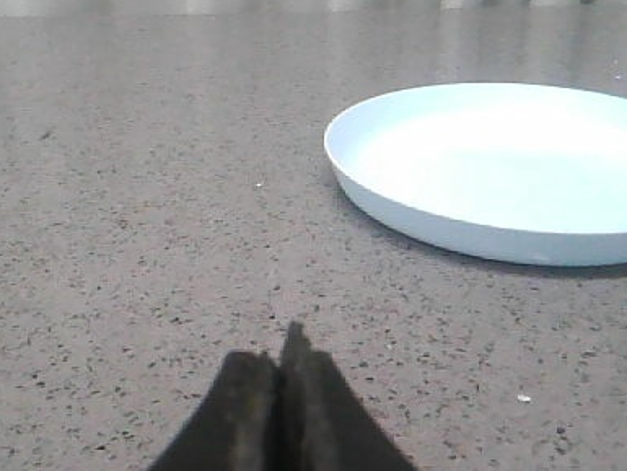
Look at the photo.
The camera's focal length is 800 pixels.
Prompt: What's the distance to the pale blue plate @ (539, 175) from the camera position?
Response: About 15.4 in

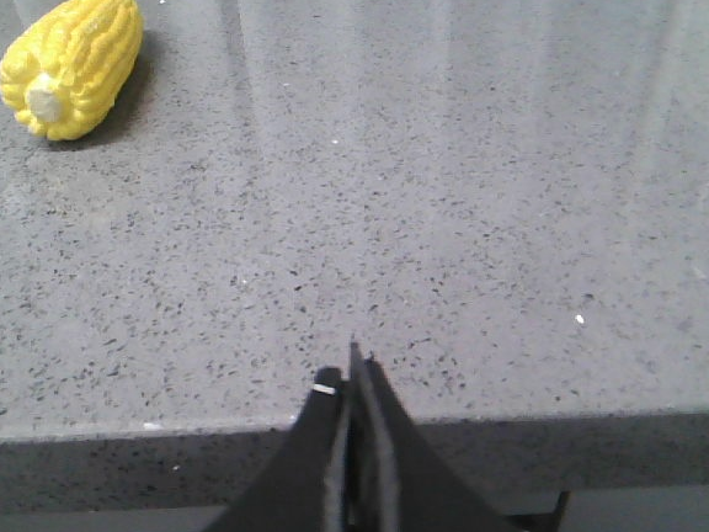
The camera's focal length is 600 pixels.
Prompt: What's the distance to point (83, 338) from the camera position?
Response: About 7.7 in

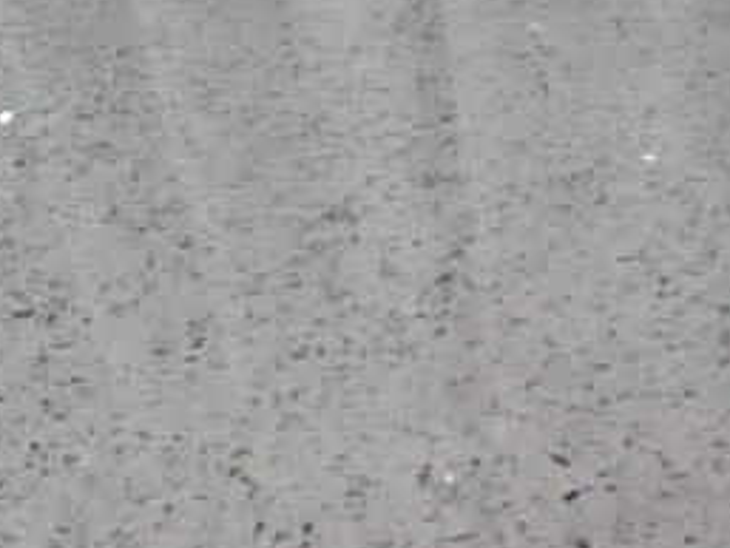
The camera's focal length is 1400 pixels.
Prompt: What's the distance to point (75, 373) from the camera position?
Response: About 10.1 in

